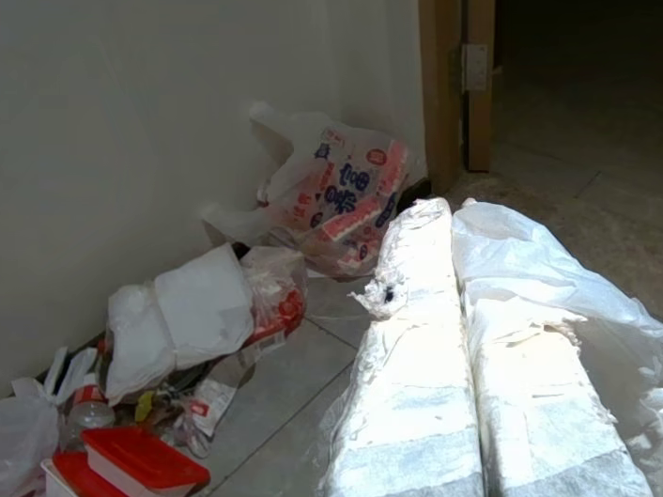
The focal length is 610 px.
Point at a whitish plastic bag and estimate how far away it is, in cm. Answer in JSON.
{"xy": [330, 194], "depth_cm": 108.8}
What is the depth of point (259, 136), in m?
1.149
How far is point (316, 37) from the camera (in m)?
1.171
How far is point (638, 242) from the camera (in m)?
1.202
